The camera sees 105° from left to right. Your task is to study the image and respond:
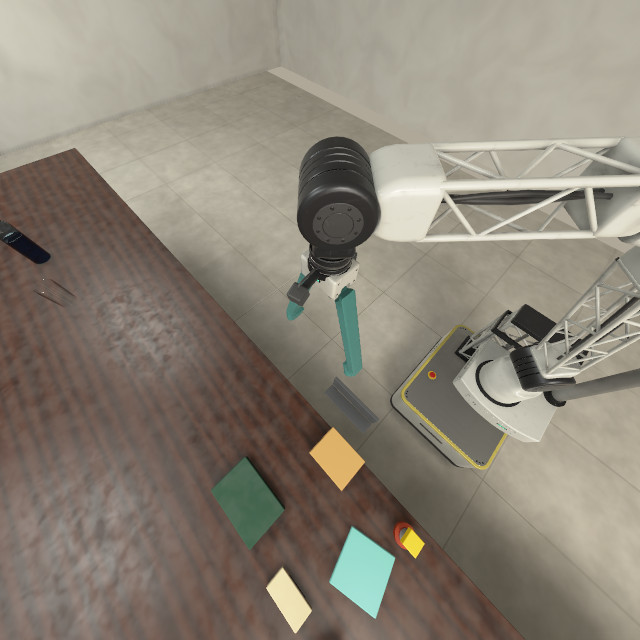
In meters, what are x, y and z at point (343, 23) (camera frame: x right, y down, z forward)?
(0.291, -3.670, 3.020)

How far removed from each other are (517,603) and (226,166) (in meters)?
3.933

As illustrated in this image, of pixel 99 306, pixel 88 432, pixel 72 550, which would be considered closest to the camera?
pixel 72 550

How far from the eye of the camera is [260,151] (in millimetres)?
2851

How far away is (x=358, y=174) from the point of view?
23.6 cm

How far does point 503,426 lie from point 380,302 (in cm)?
111.2

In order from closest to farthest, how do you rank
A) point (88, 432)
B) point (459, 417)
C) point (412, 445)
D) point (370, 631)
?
point (370, 631) < point (88, 432) < point (459, 417) < point (412, 445)

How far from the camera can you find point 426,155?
24.8cm

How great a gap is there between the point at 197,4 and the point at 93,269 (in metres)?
4.092

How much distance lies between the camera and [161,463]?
727 mm

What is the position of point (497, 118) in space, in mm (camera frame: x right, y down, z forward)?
(1854, -2104, 2548)

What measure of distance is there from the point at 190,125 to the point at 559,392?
4321 millimetres

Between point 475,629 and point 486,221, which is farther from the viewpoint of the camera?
point 486,221

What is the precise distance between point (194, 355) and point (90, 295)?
1.760 feet

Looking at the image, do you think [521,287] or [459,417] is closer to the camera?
[459,417]

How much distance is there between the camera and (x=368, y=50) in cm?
300.5

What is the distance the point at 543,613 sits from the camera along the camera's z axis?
1.144 metres

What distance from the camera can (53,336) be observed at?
2.959 feet

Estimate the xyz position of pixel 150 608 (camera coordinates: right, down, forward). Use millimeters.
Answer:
(-408, 695, 588)

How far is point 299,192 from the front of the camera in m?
0.259

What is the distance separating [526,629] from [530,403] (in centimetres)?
106.2

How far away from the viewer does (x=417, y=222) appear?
265 millimetres

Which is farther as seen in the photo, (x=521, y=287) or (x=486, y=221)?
(x=486, y=221)
